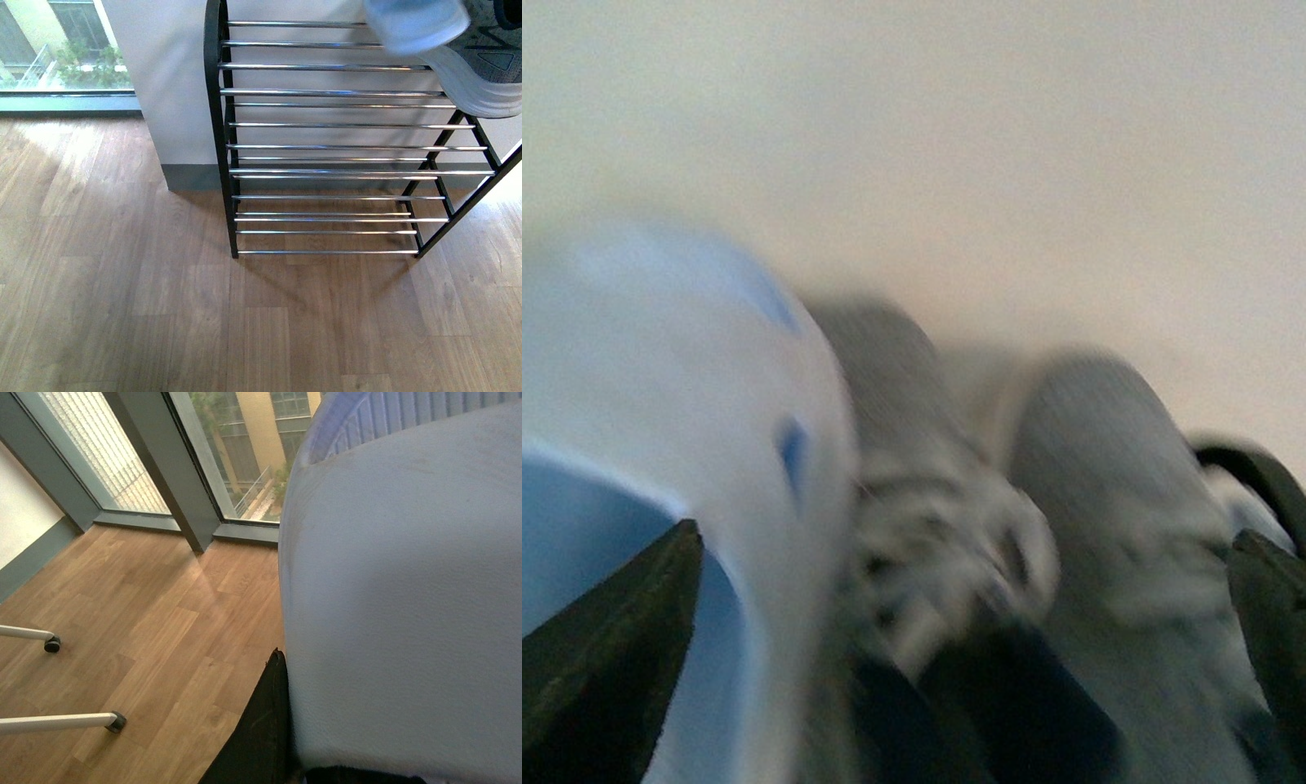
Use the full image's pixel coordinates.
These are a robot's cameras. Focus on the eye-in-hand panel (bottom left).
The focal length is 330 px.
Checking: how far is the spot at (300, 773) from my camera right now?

7.3 centimetres

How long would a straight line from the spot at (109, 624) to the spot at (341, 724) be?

124.5 centimetres

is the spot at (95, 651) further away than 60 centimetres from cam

yes

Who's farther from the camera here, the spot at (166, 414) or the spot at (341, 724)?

the spot at (166, 414)

